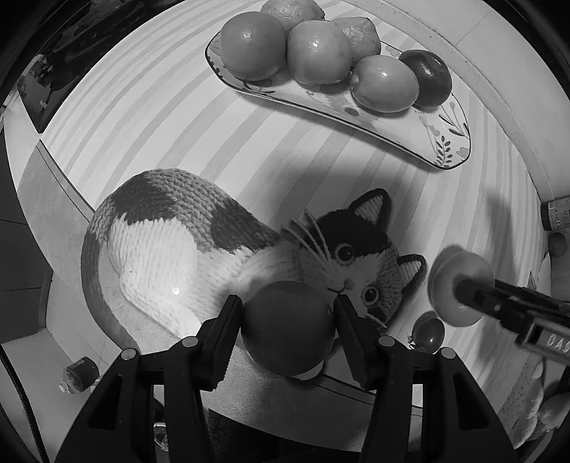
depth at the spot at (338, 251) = 15.7 centimeters
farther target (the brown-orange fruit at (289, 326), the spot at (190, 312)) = the spot at (190, 312)
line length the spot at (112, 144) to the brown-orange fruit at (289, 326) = 21.6 centimeters
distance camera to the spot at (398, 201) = 16.6 centimeters
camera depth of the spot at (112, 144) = 14.1 centimeters
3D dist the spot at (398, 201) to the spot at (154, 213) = 19.7 centimeters
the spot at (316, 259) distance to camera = 15.5 centimeters
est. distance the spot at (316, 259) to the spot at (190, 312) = 9.9 centimeters
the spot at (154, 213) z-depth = 14.4 centimeters
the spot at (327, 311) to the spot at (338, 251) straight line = 5.8 centimeters
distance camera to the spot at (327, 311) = 11.0 centimeters
